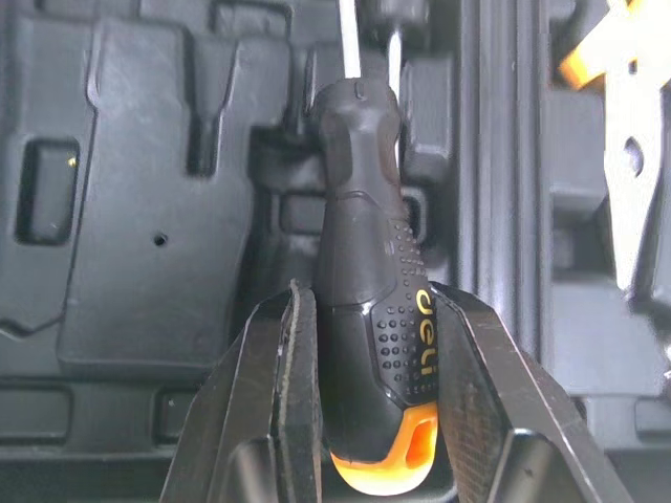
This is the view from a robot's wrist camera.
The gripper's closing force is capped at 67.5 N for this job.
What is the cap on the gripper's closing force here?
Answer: The closing force is capped at 67.5 N.
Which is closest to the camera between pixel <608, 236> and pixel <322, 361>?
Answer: Pixel <322, 361>.
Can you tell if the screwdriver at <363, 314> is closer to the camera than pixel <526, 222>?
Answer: Yes.
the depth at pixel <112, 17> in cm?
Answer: 11.2 centimetres.
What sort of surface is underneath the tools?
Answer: A dark molded plastic tool tray
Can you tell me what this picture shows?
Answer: A gripper's two dark jaws are around a black and orange screwdriver handle above a molded dark plastic tool case, with another metal tool off to the right.
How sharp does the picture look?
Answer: Slightly soft and grainy
